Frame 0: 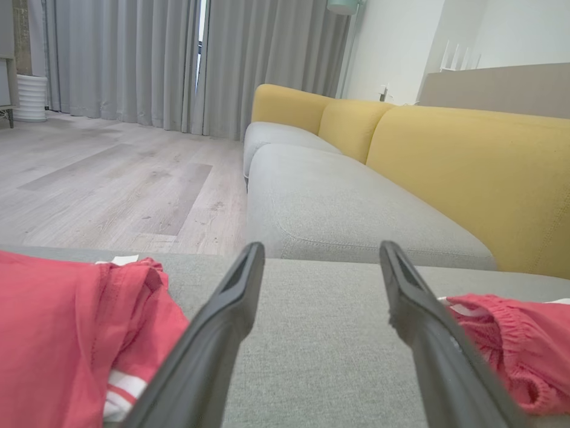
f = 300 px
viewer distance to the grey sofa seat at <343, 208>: 66.9cm.
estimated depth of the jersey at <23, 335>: 15.4cm.
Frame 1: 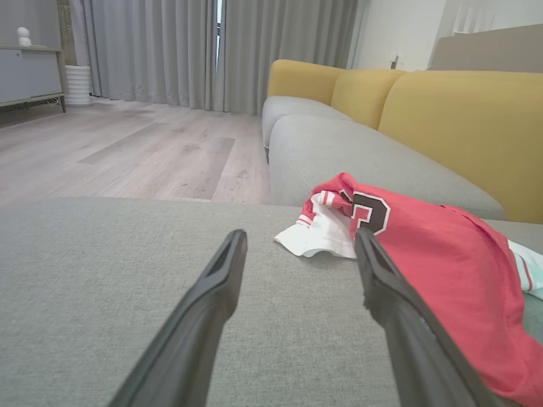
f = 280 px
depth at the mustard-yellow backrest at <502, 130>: 72.8cm.
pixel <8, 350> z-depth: 18.1cm.
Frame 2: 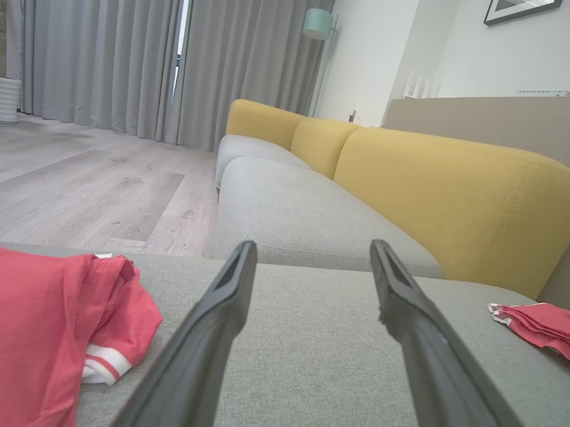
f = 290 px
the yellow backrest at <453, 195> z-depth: 80.5cm.
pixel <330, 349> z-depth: 28.0cm.
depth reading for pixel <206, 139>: 347.1cm.
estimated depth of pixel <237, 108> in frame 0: 339.9cm.
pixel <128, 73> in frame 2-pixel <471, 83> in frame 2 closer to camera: Pixel <471, 83> in frame 2.
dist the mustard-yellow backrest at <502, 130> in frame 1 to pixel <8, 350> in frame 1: 104.2cm.
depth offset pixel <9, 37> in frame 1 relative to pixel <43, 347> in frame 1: 201.7cm.
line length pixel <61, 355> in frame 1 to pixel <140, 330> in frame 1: 4.7cm.
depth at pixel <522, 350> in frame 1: 17.5cm.
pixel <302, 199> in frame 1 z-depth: 62.0cm.
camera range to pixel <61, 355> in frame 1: 18.1cm.
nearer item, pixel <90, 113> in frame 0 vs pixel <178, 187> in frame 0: Pixel <178, 187> in frame 0.
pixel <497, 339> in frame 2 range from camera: 35.4cm.
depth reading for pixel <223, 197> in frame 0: 165.2cm.
